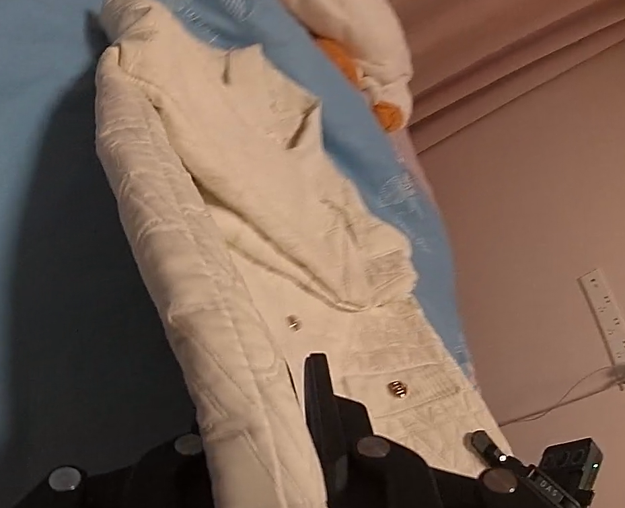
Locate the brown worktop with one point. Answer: The camera can't see the brown worktop from here.
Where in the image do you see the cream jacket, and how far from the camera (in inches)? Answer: x=248, y=254, 14 inches
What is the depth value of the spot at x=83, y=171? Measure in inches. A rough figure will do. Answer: Depth: 9 inches.
